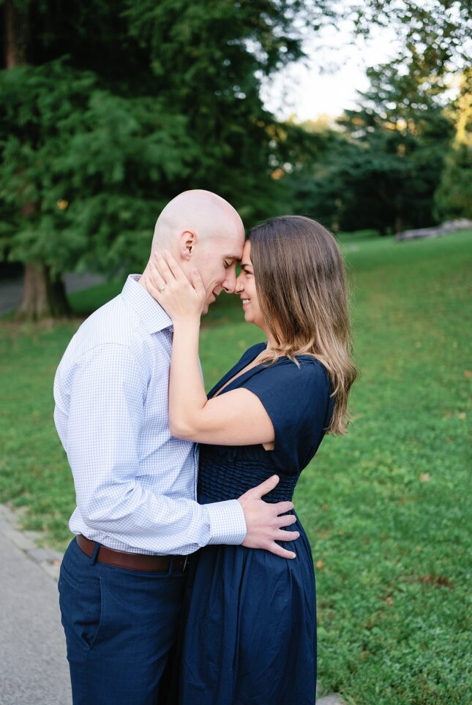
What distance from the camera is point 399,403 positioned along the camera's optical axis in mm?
8645

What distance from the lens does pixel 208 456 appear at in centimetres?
231

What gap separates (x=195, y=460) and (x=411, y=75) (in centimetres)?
745

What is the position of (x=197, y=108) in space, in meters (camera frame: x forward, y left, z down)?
(14.91, 0.80, -5.12)

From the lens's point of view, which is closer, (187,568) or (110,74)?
(187,568)

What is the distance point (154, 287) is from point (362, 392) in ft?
24.1

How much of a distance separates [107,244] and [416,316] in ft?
19.8

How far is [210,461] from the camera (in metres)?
2.31

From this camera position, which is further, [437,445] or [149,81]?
[149,81]

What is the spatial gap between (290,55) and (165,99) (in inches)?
121

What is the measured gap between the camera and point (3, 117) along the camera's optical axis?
14831mm

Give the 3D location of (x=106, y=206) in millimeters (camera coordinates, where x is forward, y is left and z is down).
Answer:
(13625, 2488, -2804)

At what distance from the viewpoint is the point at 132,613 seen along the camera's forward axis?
2.12m

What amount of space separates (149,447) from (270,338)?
0.55 meters

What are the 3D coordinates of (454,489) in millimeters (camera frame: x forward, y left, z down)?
(6063, -1865, 1174)

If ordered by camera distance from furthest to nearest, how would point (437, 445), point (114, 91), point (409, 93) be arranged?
point (114, 91), point (409, 93), point (437, 445)

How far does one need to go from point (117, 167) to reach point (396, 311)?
6019 mm

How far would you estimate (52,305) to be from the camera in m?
17.2

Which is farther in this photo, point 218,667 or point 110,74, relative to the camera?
point 110,74

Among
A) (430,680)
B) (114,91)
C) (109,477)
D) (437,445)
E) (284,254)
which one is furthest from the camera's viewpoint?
(114,91)

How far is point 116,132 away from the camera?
13.1 metres

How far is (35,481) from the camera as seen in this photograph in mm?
6879

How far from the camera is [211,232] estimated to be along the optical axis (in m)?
2.18
